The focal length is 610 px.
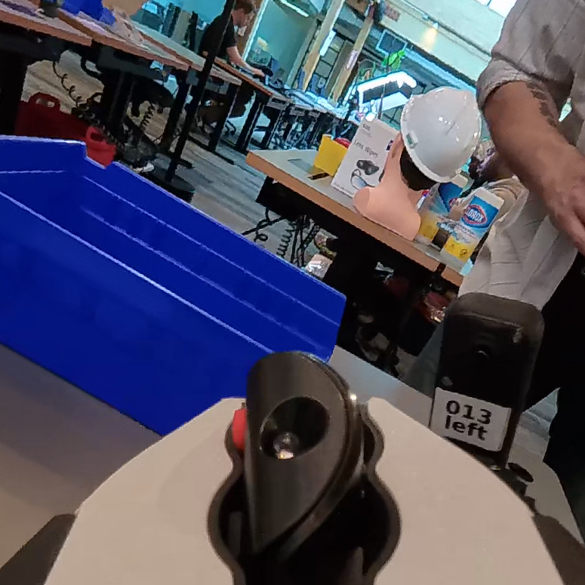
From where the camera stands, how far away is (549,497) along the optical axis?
0.649 m

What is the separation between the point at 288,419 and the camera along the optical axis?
0.100 m

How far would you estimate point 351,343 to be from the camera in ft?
9.055

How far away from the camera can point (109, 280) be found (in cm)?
39.4

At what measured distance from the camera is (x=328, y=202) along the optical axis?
1.804 metres
